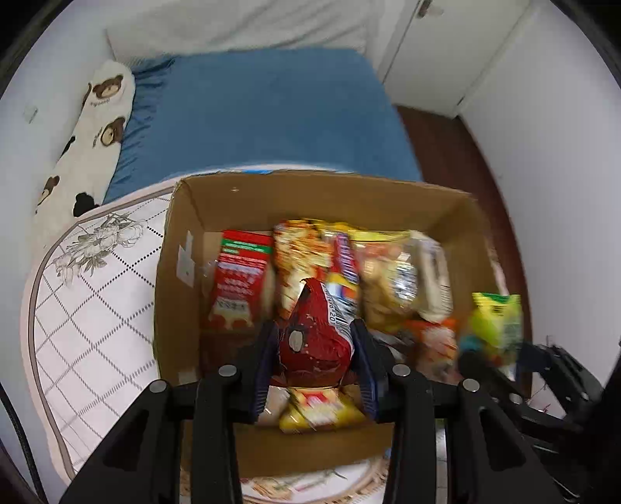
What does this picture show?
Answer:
A black gripper holds a shiny red packet over an open cardboard box of colourful packets, with a blue bed behind it.
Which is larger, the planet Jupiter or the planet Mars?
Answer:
Jupiter is far larger than Mars.
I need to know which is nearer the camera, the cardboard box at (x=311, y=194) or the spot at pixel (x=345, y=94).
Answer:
the cardboard box at (x=311, y=194)
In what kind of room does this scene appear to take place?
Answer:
It appears to be a bedroom, with a bed in the background.
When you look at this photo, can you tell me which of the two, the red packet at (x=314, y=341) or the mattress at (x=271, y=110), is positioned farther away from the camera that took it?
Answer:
the mattress
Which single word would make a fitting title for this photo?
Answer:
Snacks
